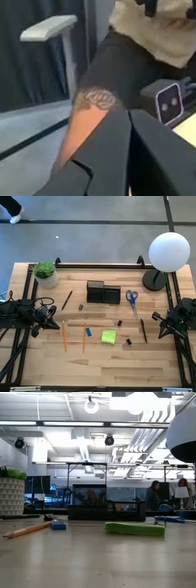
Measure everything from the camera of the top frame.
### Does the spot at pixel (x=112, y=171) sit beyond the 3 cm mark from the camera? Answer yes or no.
Yes

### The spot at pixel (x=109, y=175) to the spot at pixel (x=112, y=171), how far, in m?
0.002 m

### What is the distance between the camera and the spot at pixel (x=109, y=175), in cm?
7.0 cm

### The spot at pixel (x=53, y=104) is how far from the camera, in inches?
91.5 in

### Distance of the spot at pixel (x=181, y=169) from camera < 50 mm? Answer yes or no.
No

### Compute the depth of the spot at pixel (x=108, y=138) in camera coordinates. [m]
0.086 m

